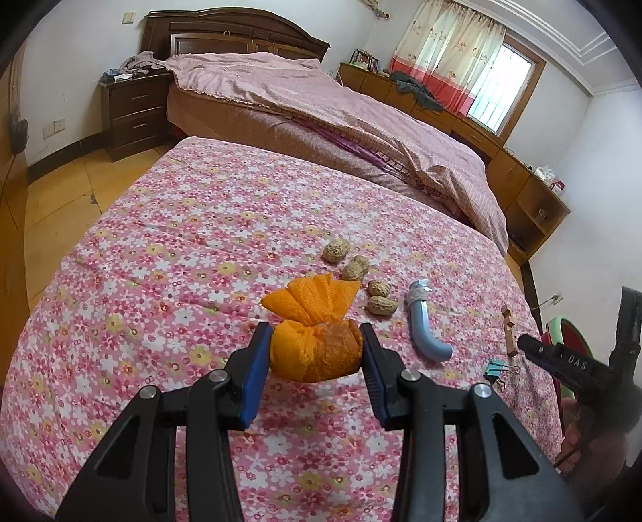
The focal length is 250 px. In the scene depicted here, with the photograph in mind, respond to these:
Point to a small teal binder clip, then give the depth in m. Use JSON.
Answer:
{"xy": [496, 370], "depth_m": 0.178}

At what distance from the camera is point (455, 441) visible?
124 millimetres

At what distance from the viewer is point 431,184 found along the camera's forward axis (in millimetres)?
662

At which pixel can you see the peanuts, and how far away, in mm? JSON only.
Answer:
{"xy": [355, 269], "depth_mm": 195}

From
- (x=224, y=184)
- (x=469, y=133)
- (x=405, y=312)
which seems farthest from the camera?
(x=469, y=133)

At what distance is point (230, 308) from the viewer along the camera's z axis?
15.1cm

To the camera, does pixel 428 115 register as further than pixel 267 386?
Yes

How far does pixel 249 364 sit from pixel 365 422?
93 millimetres

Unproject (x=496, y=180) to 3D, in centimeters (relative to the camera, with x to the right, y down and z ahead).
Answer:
(202.0, -97.1, 213.8)

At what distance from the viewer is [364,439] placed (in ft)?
0.39

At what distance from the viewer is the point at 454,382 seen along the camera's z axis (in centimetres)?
16.1

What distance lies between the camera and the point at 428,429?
0.05 metres

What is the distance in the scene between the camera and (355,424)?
0.12 meters

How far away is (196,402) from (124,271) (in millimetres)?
132

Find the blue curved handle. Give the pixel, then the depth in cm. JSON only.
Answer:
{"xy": [427, 333], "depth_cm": 17.0}

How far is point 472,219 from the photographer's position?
626 mm

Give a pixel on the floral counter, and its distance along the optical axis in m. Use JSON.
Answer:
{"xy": [169, 257], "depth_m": 0.159}

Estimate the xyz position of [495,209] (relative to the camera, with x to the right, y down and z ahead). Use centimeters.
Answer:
(56.1, -17.9, 61.6)

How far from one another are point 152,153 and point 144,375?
1.60 meters

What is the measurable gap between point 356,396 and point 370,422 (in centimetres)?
1.9

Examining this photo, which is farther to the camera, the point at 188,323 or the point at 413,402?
the point at 188,323
